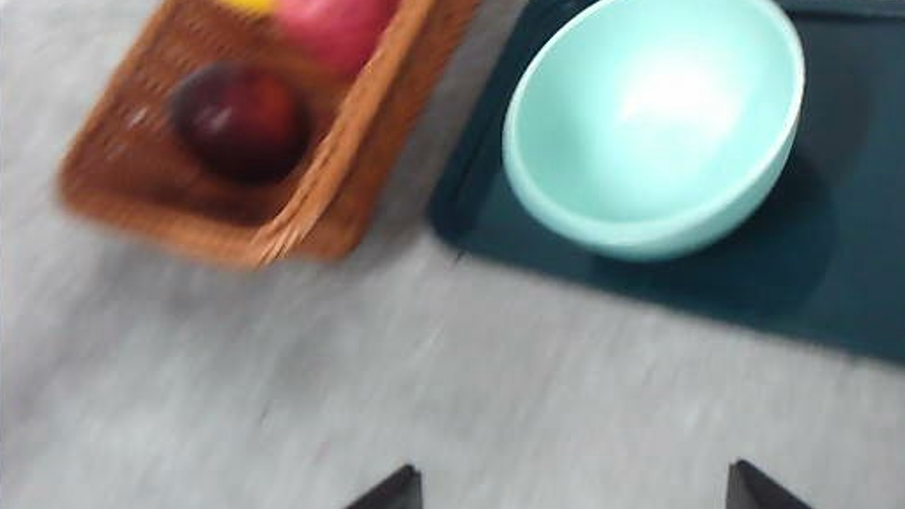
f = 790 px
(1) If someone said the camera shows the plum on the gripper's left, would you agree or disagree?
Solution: Agree.
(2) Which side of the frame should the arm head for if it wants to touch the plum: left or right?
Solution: Left.
